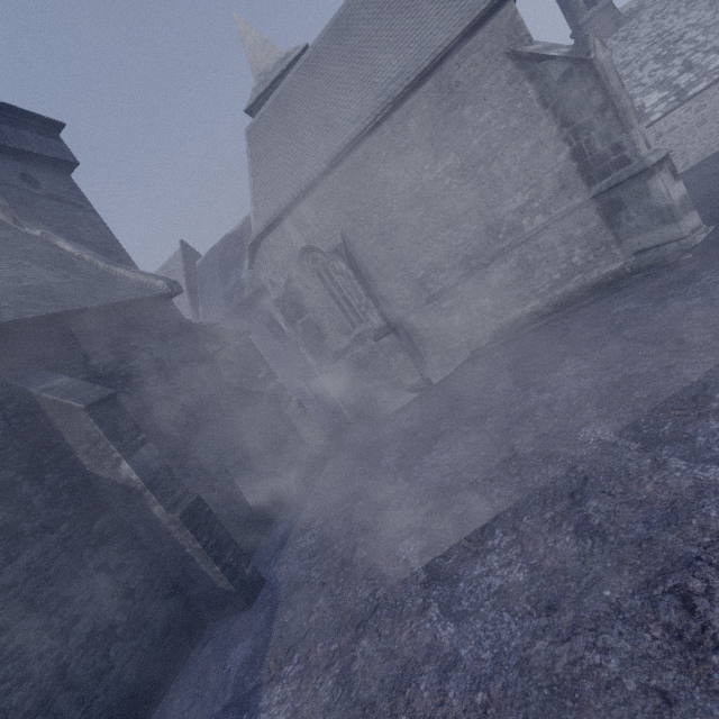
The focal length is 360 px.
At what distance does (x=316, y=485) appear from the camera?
10297 mm

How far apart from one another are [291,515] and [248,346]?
499 cm

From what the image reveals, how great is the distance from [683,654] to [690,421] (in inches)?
114

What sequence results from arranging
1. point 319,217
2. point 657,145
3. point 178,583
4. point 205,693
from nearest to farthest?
point 205,693 < point 178,583 < point 319,217 < point 657,145

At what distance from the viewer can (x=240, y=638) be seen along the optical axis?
618 cm

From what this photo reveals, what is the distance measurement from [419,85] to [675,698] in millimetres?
12327

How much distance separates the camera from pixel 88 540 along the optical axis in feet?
20.6

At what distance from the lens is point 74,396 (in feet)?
21.1

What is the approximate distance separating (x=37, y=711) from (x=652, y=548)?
7.91 m

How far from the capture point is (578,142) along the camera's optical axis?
895 centimetres

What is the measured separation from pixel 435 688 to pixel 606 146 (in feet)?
35.9

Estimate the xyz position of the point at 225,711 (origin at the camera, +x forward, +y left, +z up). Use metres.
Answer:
(4.96, 1.85, -4.86)

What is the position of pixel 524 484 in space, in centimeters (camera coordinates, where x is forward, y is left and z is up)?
(533, -244, -186)

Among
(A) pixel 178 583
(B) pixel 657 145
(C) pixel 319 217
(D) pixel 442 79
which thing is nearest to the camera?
(A) pixel 178 583

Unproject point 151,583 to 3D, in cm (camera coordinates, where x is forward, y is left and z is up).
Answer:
(673, 390, -419)

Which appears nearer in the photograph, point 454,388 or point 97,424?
point 97,424

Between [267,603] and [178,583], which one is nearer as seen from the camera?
[267,603]

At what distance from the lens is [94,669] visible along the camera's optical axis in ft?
18.2

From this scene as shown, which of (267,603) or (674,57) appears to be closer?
(267,603)

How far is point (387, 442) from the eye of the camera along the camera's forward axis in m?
9.98

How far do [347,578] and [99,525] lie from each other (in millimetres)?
4606

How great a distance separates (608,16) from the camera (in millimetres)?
20406

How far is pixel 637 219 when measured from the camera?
8.80 metres
